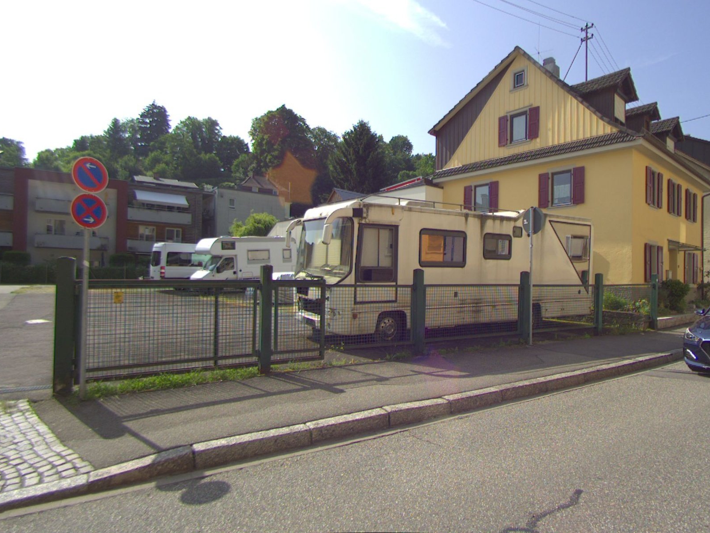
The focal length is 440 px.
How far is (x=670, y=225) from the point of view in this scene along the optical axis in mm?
17492

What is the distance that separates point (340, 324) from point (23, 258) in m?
39.5

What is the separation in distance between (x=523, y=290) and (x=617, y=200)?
7.68 meters

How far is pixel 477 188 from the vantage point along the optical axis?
1912 cm

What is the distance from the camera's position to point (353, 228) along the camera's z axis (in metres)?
8.83

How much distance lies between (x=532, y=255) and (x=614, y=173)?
19.4 feet

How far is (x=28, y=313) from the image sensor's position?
1353cm

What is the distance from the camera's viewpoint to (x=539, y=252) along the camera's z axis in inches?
458

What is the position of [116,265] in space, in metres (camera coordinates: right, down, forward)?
(-21.21, -0.03, 40.44)

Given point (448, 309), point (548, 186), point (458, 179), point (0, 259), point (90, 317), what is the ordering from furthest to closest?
point (0, 259)
point (458, 179)
point (548, 186)
point (90, 317)
point (448, 309)

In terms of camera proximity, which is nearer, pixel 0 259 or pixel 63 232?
pixel 0 259

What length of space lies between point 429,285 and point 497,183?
10.2 metres

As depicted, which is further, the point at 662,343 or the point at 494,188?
the point at 494,188

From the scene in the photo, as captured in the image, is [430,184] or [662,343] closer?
[662,343]

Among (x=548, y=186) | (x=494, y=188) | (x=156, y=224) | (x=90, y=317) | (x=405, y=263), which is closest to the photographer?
(x=405, y=263)

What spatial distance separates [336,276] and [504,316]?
5.01 meters

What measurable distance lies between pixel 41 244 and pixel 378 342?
42.3m

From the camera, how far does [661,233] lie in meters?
16.8

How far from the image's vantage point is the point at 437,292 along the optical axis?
32.5 ft

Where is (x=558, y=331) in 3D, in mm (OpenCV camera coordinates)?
(5439, 1666, 11305)

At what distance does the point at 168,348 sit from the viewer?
8470 mm

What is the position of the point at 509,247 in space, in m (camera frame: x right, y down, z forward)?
(3.99, -0.48, 11.05)

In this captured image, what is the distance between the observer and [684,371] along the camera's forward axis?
286 inches
